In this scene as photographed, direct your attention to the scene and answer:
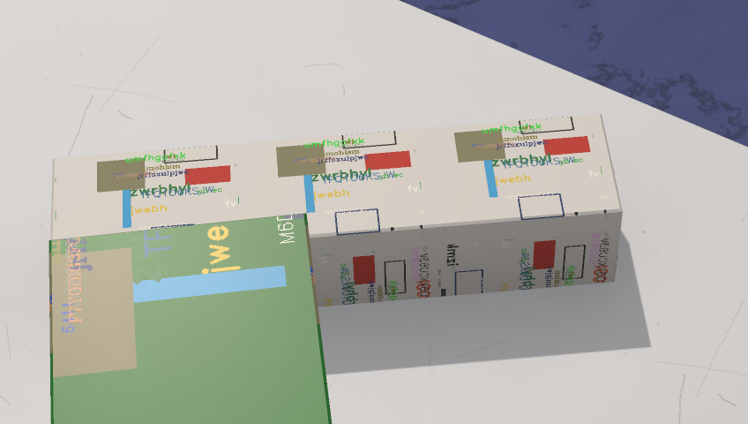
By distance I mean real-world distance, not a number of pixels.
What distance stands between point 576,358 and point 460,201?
68 millimetres

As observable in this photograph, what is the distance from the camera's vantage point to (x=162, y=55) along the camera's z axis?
77.0 centimetres

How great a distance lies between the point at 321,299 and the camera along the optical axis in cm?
68.5

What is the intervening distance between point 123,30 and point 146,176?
0.12 meters

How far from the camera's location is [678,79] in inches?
79.86

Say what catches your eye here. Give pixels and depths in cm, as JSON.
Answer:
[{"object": "box", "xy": [383, 203], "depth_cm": 66.6}]

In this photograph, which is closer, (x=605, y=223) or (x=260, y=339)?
(x=260, y=339)

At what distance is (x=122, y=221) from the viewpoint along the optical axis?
0.66m

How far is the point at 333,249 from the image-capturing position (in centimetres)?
66.4

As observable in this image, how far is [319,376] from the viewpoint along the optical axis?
47.1 cm

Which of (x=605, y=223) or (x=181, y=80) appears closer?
(x=605, y=223)

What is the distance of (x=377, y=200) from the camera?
66.6 centimetres

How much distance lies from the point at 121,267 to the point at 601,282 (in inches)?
9.63

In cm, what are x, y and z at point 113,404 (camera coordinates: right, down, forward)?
(-6.3, 4.6, 46.8)

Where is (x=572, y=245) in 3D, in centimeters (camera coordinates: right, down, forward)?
(6.8, 1.1, 67.3)

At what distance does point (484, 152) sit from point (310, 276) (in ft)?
0.66

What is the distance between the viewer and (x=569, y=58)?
2.05 meters
